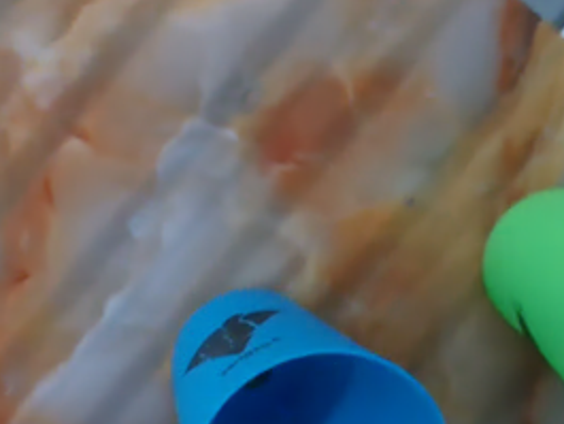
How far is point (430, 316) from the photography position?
1.184 feet

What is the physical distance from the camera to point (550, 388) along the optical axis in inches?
14.84

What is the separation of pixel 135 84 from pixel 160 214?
46 mm

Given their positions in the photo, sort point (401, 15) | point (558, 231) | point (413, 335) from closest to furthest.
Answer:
point (558, 231) → point (401, 15) → point (413, 335)

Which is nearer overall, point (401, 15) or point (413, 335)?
point (401, 15)

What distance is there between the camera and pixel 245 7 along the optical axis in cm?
32.3

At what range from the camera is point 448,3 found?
337 mm

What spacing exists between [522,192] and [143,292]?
142 mm

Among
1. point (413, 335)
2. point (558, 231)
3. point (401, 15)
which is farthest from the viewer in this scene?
point (413, 335)

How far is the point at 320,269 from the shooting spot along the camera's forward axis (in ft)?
1.142

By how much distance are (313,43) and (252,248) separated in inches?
2.93

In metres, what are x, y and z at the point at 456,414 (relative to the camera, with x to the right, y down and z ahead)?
(0.066, 0.077, 0.371)

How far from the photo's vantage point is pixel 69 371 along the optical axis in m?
0.337

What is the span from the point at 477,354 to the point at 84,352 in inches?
5.78

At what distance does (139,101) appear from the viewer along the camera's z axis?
32.2 cm

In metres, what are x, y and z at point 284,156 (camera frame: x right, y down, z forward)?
(0.001, -0.019, 0.337)

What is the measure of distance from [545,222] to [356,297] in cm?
7.2

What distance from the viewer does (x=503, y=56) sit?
346 mm

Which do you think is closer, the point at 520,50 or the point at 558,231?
the point at 558,231

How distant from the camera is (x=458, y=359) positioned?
36.7cm

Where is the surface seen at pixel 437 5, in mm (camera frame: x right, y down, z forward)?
(53, -71, 337)

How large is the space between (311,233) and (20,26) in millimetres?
123
